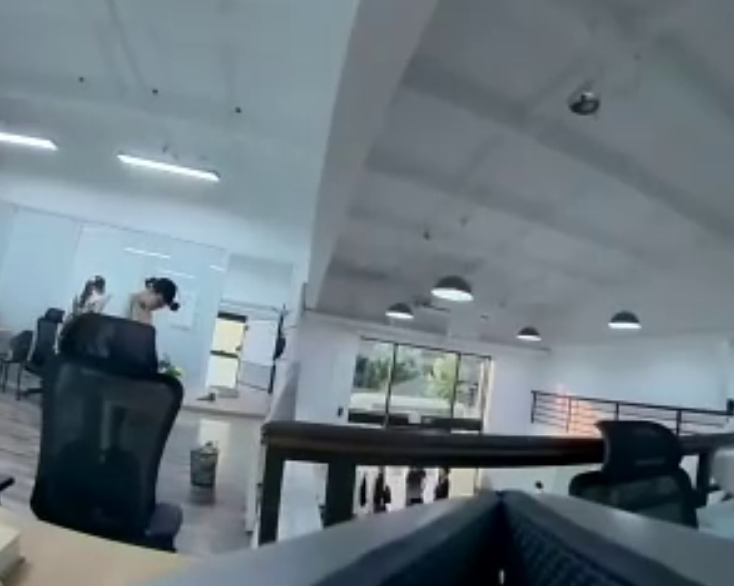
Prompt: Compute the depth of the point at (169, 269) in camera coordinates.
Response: 502.8 cm.

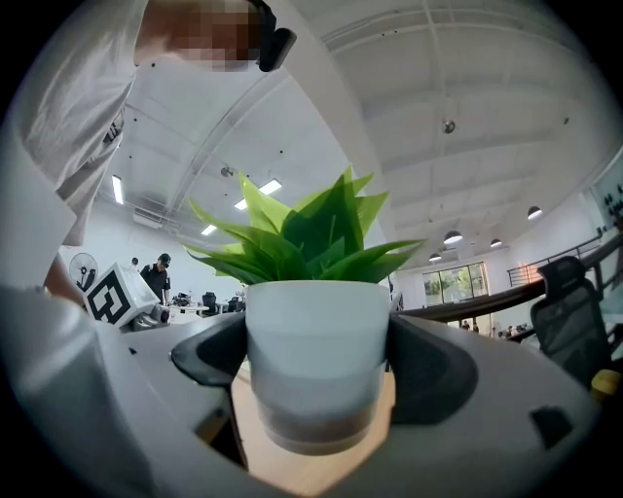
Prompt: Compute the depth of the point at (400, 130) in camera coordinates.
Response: 201.7 cm.

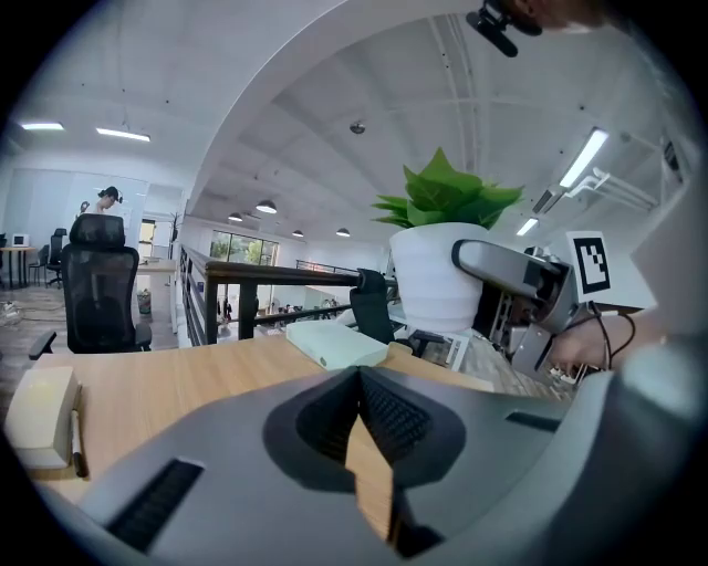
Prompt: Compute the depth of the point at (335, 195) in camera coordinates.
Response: 511.5 cm.

